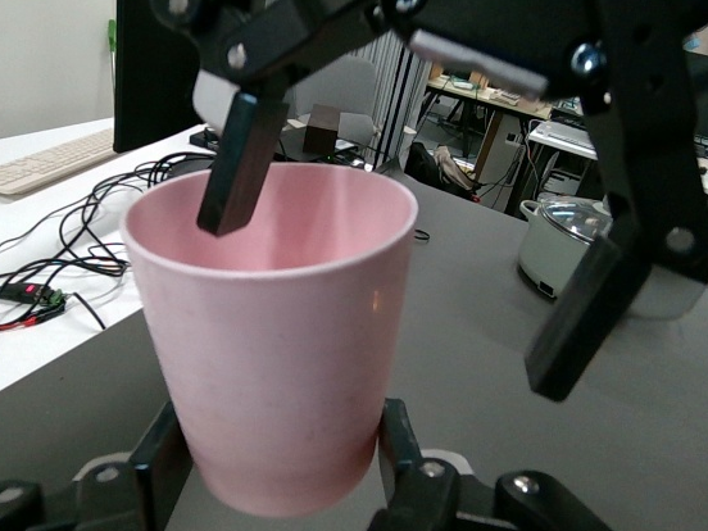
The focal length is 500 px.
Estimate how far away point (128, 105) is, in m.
0.800
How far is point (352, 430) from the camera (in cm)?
12.3
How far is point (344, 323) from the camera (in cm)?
10.0
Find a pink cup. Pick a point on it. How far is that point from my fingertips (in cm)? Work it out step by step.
Where the fingertips would meet: at (286, 445), depth ≈ 16.4 cm
Pink cup: at (271, 317), depth ≈ 9.3 cm
Ahead = object depth − fingertip depth = 9.3 − 16.4 = -7.1 cm
Right of the fingertips ≈ 0.2 cm
Down from the fingertips ≈ -5.1 cm
Distance = √(ahead² + right² + down²) = √((-7.1)² + 0.2² + (-5.1)²) = 8.7 cm
